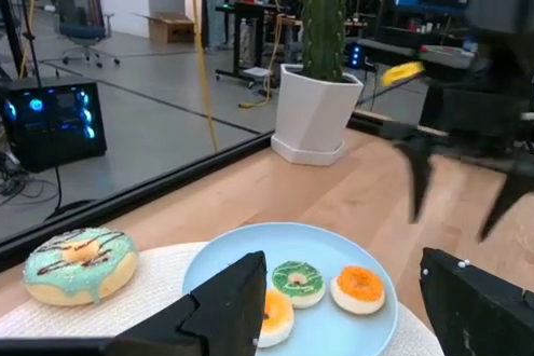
How far is the light blue plate seen at (338, 340) from my fingertips? Roughly is fine. Reply in plain English.
Measured from the fingertips, the light blue plate seen at (338, 340) is 20 cm away.

Aligning with the green-iced donut seen at (297, 276). Lateral correction? Vertical correction? Roughly is fine. Reply in plain English.
Lining up the fingers on the green-iced donut seen at (297, 276) means moving them 2 cm left and 12 cm down.

What is the projected distance from the fingertips to the green-iced donut seen at (297, 276) along the approach direction? Roughly is fine. Reply in plain English.
The fingertips would draw even with the green-iced donut seen at (297, 276) after a forward move of 18 cm.

